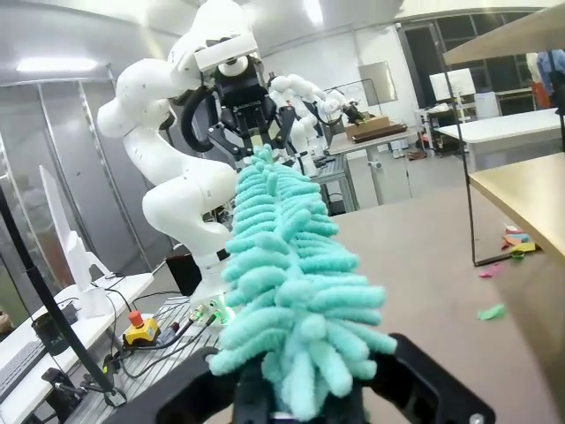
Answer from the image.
The point at <407, 53> is how far from the camera?
499cm
I wonder if the point at <229, 195> is further away from the camera than the point at <411, 97>.
No
How much distance separates the camera from the point at <353, 36>?
490cm
Judge whether the point at <385, 49> lies more than 760cm away from the camera.
No
